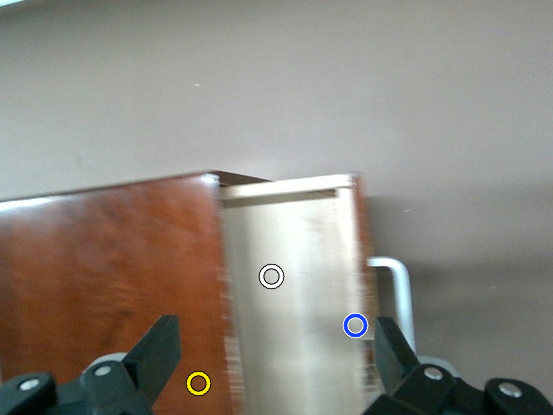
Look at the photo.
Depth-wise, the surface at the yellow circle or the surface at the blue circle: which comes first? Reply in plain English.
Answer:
The surface at the yellow circle, I think.
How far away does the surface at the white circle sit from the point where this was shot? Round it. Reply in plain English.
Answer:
The surface at the white circle sits about 13 inches away.
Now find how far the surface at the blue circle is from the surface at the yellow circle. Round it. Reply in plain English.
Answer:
Straight line: 6 inches.
